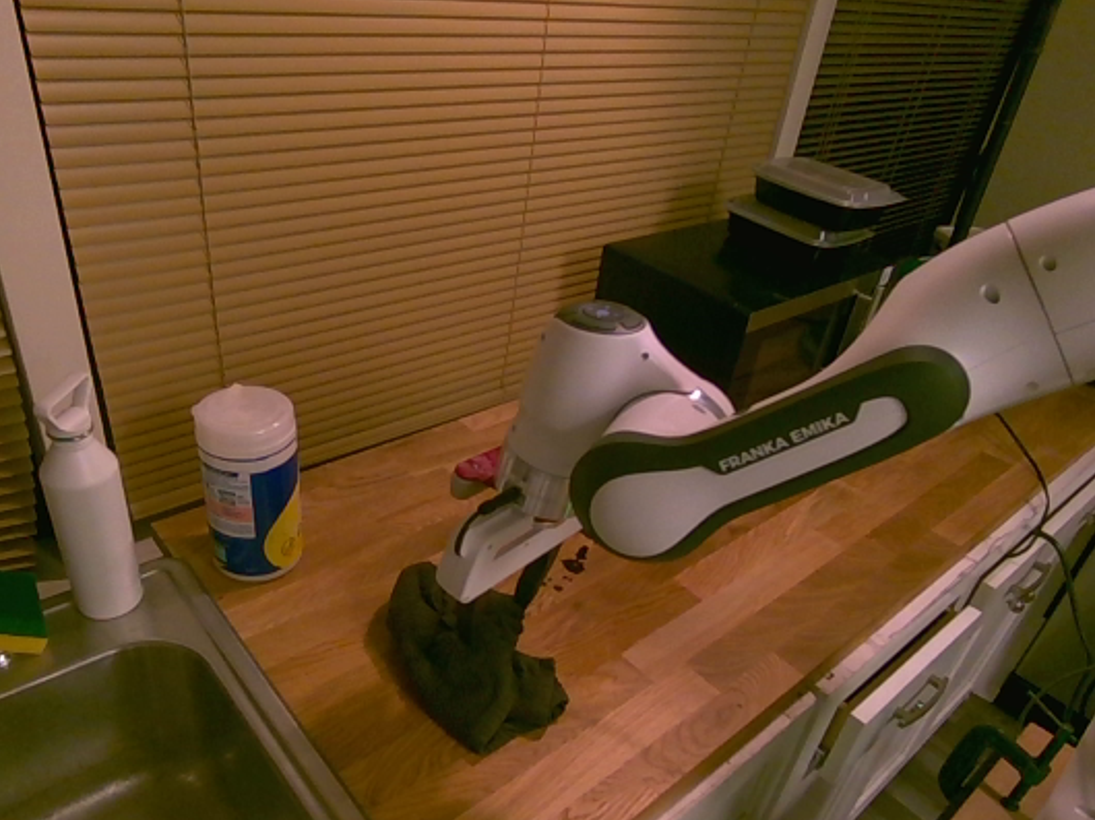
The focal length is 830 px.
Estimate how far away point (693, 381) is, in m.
0.638
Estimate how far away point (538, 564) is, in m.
0.827
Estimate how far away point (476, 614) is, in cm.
76.4
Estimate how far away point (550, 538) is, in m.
0.766
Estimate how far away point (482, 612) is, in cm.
76.2
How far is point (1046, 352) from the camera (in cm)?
47.7
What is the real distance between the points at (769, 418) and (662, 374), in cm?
12.6
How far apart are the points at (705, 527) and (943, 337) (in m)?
0.181
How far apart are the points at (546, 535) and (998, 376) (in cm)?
38.2
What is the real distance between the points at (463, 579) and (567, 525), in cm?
13.6
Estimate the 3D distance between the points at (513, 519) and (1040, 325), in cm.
38.7
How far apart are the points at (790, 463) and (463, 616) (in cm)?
36.7
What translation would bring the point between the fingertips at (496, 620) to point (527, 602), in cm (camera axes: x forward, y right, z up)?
2.0, 3.3, 1.5
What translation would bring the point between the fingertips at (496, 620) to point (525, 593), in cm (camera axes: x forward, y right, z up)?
1.8, 3.0, 2.4
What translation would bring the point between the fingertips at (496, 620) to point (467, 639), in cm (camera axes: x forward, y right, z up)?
-3.8, -2.9, -1.0
